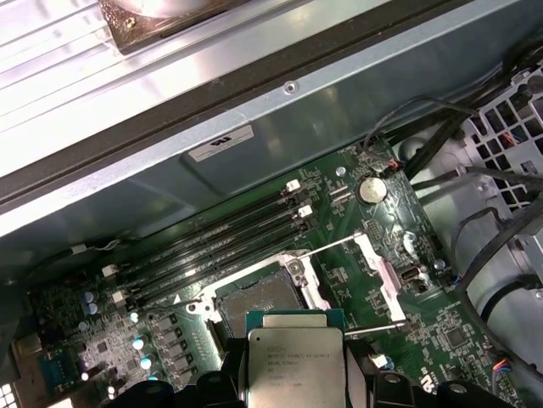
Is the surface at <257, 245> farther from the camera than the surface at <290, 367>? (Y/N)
Y

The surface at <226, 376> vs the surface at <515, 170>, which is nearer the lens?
The surface at <226, 376> sits closer.

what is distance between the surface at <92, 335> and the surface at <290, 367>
18.5 cm

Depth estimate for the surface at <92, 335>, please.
About 25.3 cm from the camera.

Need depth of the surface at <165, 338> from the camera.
The camera is 24.5 cm from the surface at <165, 338>.

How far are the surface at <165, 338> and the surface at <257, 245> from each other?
Somewhere around 9.6 cm.

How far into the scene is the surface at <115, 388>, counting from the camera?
24.6 cm from the camera.

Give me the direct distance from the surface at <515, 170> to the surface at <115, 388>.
I get 32.9 cm.

